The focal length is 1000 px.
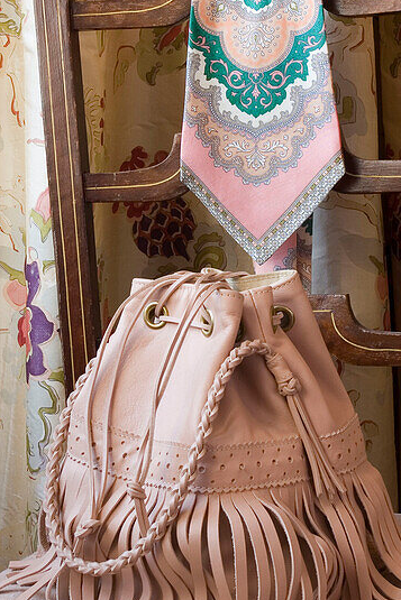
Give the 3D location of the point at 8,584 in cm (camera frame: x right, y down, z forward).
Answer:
(-13, 20, 70)

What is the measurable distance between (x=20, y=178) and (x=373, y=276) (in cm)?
39

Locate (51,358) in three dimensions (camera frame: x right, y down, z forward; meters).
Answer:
(-0.15, 0.06, 0.99)

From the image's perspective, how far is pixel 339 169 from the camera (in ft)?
2.72

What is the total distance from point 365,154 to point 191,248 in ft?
0.72

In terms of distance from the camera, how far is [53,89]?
2.93ft

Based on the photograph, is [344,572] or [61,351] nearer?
[344,572]

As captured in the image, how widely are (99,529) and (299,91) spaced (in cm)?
41

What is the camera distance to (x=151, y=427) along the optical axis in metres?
0.66

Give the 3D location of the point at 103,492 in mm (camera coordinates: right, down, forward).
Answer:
(-63, 126, 659)

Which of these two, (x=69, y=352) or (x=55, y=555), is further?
(x=69, y=352)

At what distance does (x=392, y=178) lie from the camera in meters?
0.84

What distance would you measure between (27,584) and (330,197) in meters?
0.46

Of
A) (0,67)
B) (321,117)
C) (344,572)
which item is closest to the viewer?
(344,572)

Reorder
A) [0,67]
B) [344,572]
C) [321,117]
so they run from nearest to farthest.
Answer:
[344,572] < [321,117] < [0,67]

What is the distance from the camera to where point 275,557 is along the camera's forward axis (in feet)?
2.04

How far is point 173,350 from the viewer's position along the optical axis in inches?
26.6

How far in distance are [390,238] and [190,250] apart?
0.68 feet

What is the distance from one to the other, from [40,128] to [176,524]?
19.2 inches

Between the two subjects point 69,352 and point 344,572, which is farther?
point 69,352

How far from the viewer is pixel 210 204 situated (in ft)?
2.83

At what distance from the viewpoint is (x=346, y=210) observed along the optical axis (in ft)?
3.13

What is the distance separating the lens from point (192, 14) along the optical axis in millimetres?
879
